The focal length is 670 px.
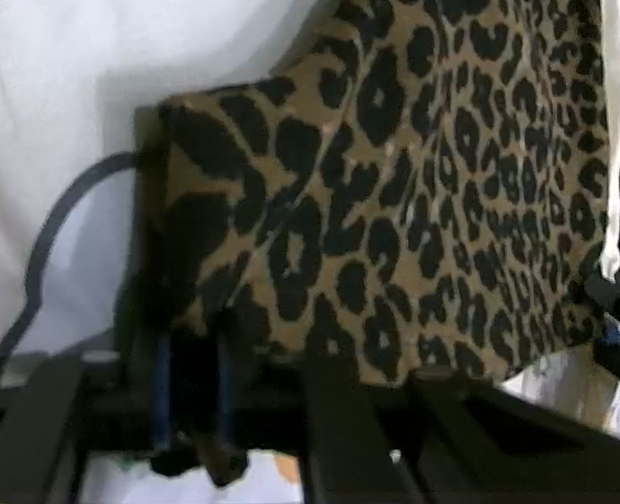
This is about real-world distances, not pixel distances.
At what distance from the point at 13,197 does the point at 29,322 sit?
0.088 ft

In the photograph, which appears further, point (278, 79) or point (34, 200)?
point (278, 79)

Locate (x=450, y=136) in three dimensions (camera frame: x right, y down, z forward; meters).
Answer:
(0.053, -0.042, 0.244)

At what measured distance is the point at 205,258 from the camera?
0.142 meters

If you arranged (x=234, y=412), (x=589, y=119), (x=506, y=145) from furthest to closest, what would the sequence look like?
(x=589, y=119) > (x=506, y=145) > (x=234, y=412)

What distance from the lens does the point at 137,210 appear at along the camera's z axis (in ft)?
0.487

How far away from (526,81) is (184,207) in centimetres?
21.7

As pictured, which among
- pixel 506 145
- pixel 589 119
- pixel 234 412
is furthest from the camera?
pixel 589 119

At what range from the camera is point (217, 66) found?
0.533ft

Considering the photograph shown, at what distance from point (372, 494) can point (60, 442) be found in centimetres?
3.8

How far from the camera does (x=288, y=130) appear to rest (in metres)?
0.163

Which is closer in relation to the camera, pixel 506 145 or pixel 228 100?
pixel 228 100

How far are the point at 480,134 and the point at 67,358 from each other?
0.207 m

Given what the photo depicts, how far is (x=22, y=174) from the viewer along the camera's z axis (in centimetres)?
12.4

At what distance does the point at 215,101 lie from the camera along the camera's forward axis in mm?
146

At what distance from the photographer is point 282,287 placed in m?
0.173

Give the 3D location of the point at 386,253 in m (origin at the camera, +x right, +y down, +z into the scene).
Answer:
(0.025, 0.001, 0.213)

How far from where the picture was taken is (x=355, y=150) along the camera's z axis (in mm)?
192

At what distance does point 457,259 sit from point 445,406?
17.0 centimetres

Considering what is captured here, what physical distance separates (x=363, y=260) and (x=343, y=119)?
4.4 cm

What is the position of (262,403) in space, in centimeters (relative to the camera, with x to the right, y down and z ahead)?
(-0.7, 2.4, 10.4)

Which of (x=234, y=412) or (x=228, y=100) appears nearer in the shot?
(x=234, y=412)

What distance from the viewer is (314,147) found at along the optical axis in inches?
6.73
